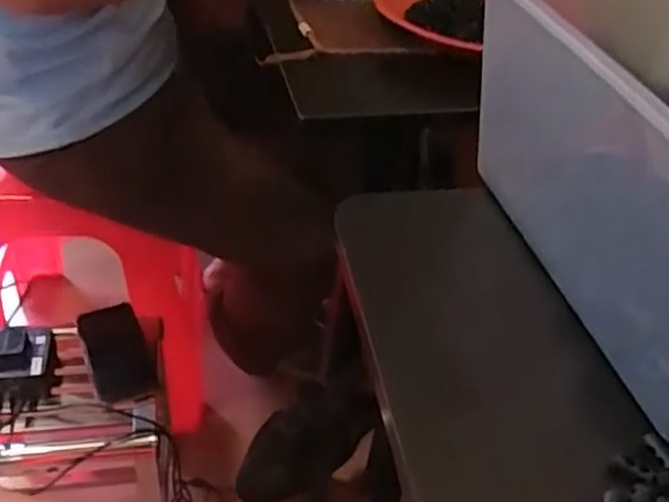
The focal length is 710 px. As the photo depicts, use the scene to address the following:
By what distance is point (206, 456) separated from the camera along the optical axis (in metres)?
1.196

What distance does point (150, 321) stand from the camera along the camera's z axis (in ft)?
3.111

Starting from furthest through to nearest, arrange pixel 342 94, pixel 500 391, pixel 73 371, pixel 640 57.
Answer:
pixel 73 371 > pixel 342 94 > pixel 640 57 > pixel 500 391

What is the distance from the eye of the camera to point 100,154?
2.756 ft

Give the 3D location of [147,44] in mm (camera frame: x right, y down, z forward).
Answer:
(-235, -260, 886)

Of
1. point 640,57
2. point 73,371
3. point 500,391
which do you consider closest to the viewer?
point 500,391

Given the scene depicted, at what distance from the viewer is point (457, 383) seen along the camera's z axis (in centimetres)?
42.7

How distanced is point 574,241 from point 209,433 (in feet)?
3.015

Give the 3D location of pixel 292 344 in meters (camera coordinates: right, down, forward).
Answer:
(-0.066, 0.145, 1.095)

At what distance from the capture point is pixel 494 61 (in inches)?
17.66

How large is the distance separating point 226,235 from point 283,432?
27.0cm

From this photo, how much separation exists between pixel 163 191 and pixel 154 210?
0.102ft

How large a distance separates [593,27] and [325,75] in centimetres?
23.3

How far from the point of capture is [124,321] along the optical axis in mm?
949

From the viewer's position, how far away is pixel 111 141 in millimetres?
842

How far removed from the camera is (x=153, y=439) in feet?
2.682

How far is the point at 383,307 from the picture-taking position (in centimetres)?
44.1

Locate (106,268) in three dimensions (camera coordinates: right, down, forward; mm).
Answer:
(-486, 37, 1495)

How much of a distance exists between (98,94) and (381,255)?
535 mm

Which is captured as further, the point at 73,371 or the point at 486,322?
the point at 73,371

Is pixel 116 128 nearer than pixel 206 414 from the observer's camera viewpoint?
Yes

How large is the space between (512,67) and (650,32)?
208mm
